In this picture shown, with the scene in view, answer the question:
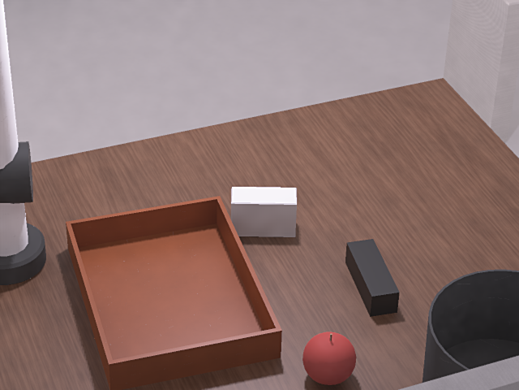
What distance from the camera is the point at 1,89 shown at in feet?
5.328

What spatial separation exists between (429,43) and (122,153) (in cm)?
220.4

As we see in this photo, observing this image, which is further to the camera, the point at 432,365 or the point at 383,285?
the point at 383,285

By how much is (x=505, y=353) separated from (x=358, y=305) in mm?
202

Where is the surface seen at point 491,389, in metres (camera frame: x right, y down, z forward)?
(0.144, 0.121, 0.825)

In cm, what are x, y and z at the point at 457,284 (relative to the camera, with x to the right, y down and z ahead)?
(24.2, 10.9, 162.3)

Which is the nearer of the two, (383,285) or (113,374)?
(113,374)

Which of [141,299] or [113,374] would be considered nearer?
[113,374]

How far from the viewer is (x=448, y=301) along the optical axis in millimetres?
1627

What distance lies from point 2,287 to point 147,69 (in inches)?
86.40

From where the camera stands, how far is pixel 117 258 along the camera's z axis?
1812 mm

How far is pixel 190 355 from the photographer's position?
1.620m

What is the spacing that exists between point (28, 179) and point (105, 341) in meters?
0.234

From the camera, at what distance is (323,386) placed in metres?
1.630

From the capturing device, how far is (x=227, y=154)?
201.7 cm

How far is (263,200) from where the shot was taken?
182.9cm

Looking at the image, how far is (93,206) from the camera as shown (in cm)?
190.8
